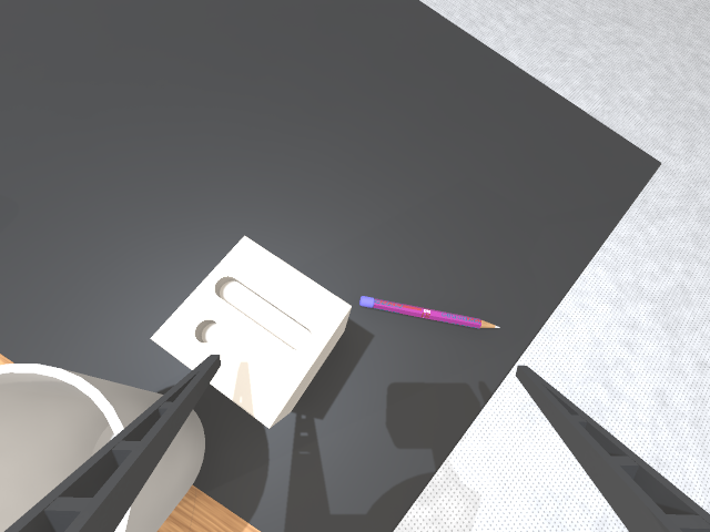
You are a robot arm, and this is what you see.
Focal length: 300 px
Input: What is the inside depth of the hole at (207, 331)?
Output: 0.008 m
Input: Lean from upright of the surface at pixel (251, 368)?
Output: 90°
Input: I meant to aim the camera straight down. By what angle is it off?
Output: 22°
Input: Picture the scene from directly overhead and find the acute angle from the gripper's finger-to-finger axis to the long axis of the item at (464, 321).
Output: 8°
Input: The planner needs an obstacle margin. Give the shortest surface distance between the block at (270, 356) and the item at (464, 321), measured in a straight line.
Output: 0.021 m
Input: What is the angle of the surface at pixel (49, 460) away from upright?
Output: 8°
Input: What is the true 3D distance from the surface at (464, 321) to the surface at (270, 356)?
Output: 0.142 m
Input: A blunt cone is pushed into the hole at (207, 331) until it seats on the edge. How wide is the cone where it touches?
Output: 0.010 m
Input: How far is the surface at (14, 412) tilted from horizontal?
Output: 82°
